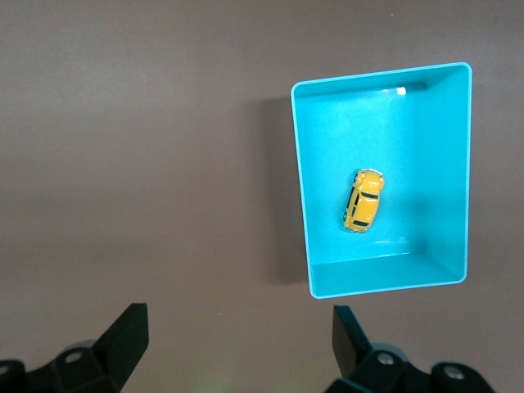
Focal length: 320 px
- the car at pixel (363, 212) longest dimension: 11.0 cm.
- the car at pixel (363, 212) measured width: 4.9 cm.
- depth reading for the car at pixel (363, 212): 52.7 cm.
